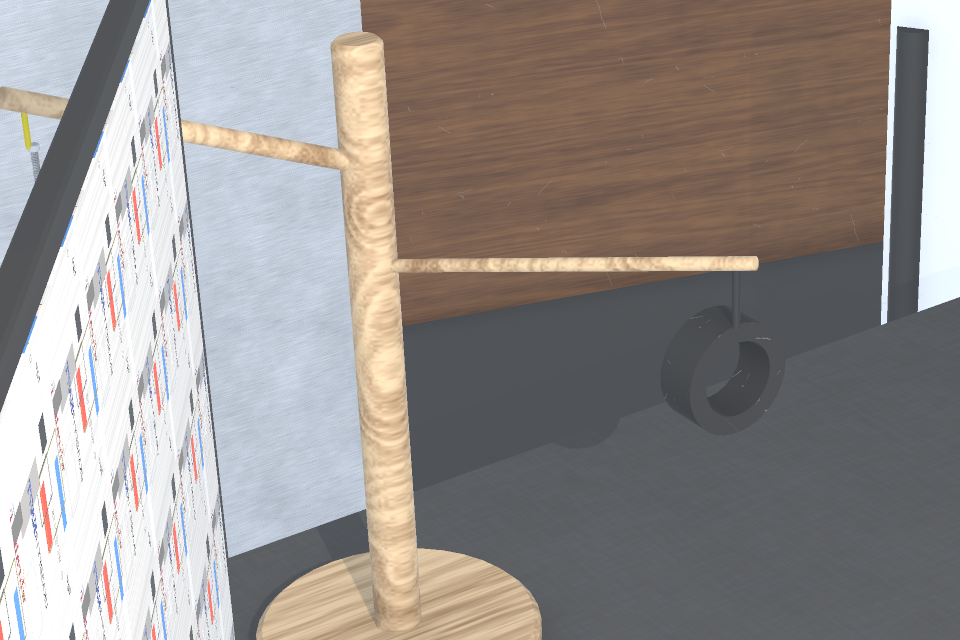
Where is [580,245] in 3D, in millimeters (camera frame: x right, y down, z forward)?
(146, -108, 3414)

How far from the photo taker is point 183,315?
736 mm

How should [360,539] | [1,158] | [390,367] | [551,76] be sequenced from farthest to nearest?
[551,76] → [1,158] → [360,539] → [390,367]

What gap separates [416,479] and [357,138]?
2.050 metres

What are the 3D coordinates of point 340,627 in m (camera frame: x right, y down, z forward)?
(-0.063, 0.139, 1.065)

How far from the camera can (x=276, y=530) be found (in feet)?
8.313

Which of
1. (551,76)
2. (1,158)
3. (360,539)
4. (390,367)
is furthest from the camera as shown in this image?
(551,76)

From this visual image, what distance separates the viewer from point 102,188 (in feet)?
1.955

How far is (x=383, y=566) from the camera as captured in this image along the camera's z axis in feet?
3.423

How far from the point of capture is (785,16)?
11.017 ft

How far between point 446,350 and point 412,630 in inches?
88.49

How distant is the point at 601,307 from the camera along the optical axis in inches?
134.11

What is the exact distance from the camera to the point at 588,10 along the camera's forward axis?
326.3 centimetres

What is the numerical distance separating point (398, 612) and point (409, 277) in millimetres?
2309

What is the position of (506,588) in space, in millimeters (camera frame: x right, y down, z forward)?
(12, 124, 1087)

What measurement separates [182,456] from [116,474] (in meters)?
0.122

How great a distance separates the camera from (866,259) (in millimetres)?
3512

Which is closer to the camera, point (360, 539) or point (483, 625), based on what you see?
point (483, 625)

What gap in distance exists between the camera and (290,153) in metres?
0.943

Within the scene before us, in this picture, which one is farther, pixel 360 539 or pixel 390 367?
pixel 360 539

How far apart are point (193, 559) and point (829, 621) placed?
1.406ft

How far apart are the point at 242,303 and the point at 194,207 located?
0.412 ft
